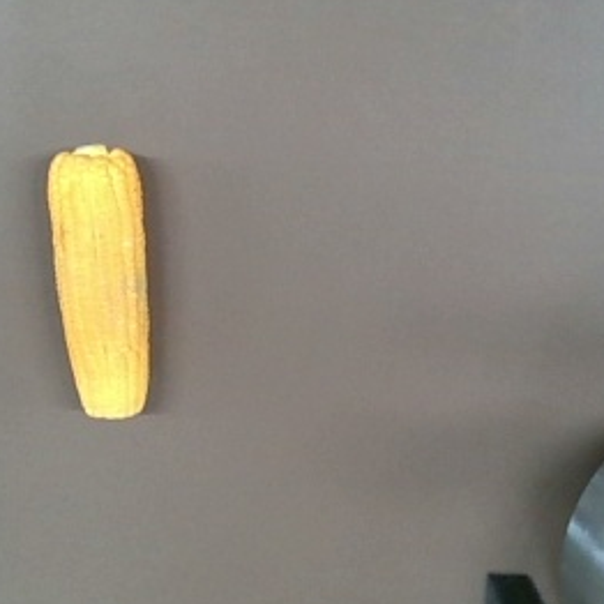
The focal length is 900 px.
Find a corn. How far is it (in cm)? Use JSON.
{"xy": [95, 213], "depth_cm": 48.0}
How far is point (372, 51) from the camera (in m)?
0.51
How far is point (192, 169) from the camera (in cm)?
52.0
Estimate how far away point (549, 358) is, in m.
0.55
